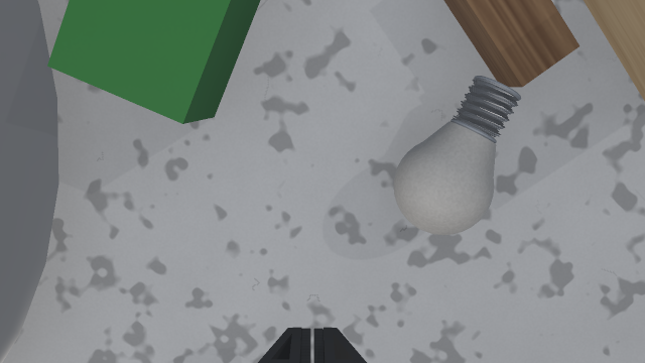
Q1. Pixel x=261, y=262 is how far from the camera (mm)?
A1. 156

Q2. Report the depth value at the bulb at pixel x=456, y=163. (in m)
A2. 0.127

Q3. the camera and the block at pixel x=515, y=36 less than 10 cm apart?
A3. No.

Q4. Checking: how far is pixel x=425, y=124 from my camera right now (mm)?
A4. 149

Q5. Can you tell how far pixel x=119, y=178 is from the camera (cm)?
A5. 15.2

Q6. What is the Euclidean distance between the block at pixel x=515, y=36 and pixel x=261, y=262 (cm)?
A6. 9.7

